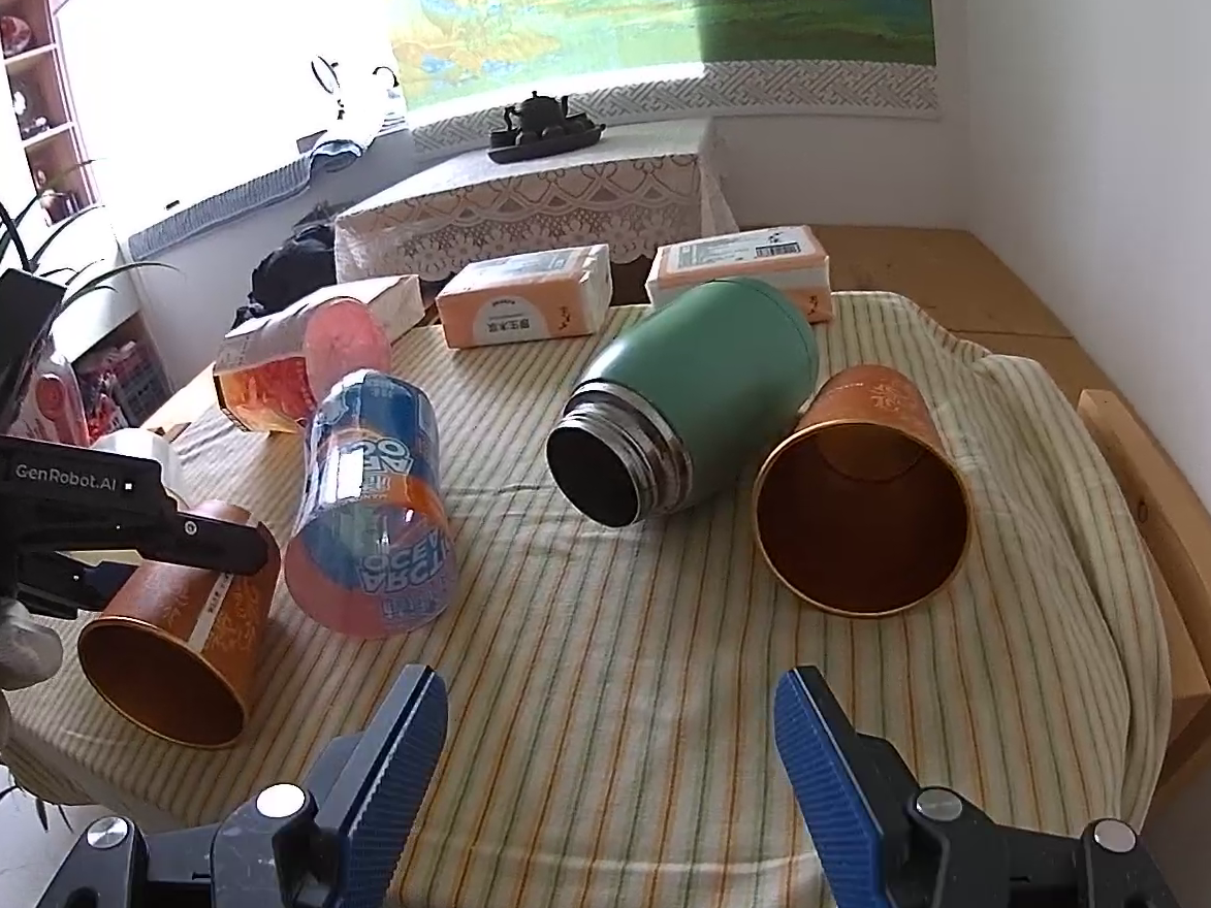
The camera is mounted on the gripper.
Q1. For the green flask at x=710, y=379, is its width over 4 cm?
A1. yep

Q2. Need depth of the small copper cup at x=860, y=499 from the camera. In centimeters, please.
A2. roughly 25.7 cm

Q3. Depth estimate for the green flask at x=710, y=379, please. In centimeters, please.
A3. roughly 23.9 cm

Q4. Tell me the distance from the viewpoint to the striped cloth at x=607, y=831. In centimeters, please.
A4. roughly 17.2 cm

